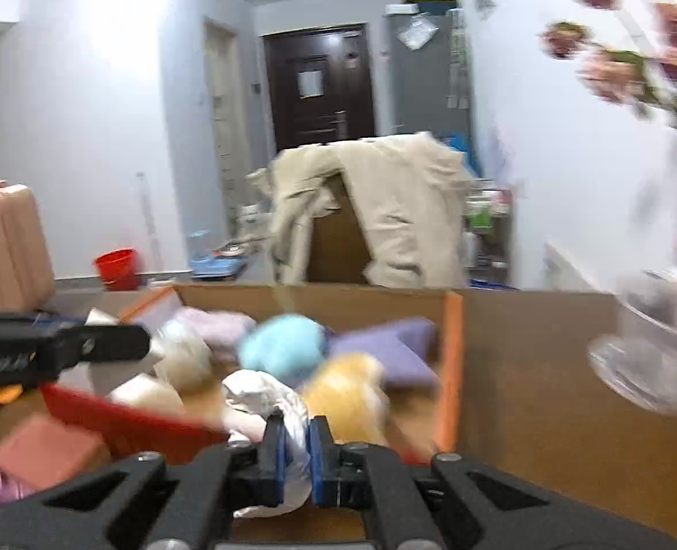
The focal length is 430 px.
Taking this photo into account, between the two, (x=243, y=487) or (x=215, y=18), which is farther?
(x=215, y=18)

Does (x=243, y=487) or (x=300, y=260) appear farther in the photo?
(x=300, y=260)

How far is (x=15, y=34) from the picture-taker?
2315mm

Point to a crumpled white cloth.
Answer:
(272, 399)

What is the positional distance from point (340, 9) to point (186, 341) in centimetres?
465.3

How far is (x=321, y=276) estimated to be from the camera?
1.137m

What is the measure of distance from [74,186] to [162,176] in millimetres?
798

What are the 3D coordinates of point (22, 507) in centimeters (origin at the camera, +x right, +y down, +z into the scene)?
(-5.5, 4.0, 5.1)

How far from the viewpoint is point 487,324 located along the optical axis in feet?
1.586

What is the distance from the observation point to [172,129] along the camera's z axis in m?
2.608

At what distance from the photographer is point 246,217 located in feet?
12.323

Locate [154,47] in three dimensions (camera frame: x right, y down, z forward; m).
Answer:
(-1.148, -1.539, 2.333)

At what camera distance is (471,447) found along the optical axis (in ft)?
0.977

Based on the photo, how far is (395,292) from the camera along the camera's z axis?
41.8 centimetres

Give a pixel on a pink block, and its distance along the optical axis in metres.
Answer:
(48, 451), 0.254 metres

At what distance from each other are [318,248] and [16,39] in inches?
132.95

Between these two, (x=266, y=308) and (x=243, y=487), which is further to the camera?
(x=266, y=308)

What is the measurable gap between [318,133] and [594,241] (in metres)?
3.947

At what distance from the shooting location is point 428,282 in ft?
3.394
